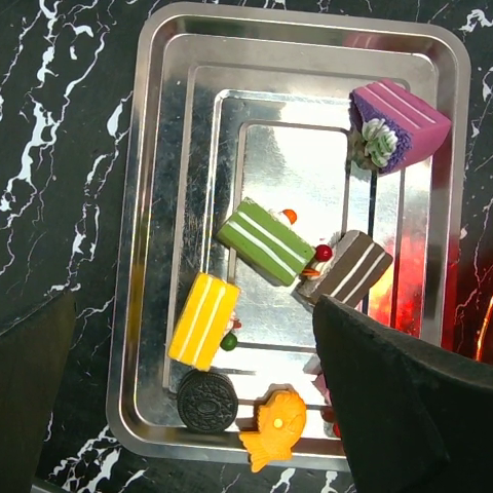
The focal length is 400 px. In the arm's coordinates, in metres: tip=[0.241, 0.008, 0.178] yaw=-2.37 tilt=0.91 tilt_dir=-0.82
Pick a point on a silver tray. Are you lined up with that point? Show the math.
Silver tray: at (239, 115)
Spot straight below the gripper: (189, 282)
Gap right in the picture ≈ 0.039 m
Gap up in the picture ≈ 0.132 m
Picture right, in the arm's axes = (cos(yaw), sin(yaw)) = (cos(-2.37), sin(-2.37)) = (-0.717, -0.697)
Picture up, in the arm's axes = (-sin(yaw), cos(yaw)) = (0.697, -0.717)
Move = gap right × picture right + gap up × picture up = 0.039 × (-0.717, -0.697) + 0.132 × (0.697, -0.717) = (0.064, -0.122) m
New position = tip + move = (0.241, 0.008) + (0.064, -0.122) = (0.305, -0.114) m
Distance to move = √(0.064² + (-0.122)²) = 0.138 m
Lined up (within 0.02 m)? 0.138 ≥ 0.02, so no
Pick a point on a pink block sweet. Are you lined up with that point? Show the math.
Pink block sweet: at (402, 130)
Spot straight below the gripper: (189, 282)
Gap right in the picture ≈ 0.144 m
Gap up in the picture ≈ 0.105 m
Picture right, in the arm's axes = (cos(yaw), sin(yaw)) = (cos(-2.37), sin(-2.37)) = (-0.717, -0.697)
Picture up, in the arm's axes = (-sin(yaw), cos(yaw)) = (0.697, -0.717)
Move = gap right × picture right + gap up × picture up = 0.144 × (-0.717, -0.697) + 0.105 × (0.697, -0.717) = (-0.030, -0.176) m
New position = tip + move = (0.241, 0.008) + (-0.030, -0.176) = (0.211, -0.168) m
Distance to move = √((-0.030)² + (-0.176)²) = 0.179 m
Lined up (within 0.02 m)? 0.179 ≥ 0.02, so no
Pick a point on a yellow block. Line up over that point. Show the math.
Yellow block: at (210, 305)
Spot straight below the gripper: (189, 282)
Gap right in the picture ≈ 0.014 m
Gap up in the picture ≈ -0.015 m
Picture right, in the arm's axes = (cos(yaw), sin(yaw)) = (cos(-2.37), sin(-2.37)) = (-0.717, -0.697)
Picture up, in the arm's axes = (-sin(yaw), cos(yaw)) = (0.697, -0.717)
Move = gap right × picture right + gap up × picture up = 0.014 × (-0.717, -0.697) + (-0.015) × (0.697, -0.717) = (-0.020, 0.001) m
New position = tip + move = (0.241, 0.008) + (-0.020, 0.001) = (0.221, 0.009) m
Distance to move = √((-0.020)² + 0.001²) = 0.02002 m
Already lined up (within 0.02 m)? 0.02002 ≥ 0.02, so no
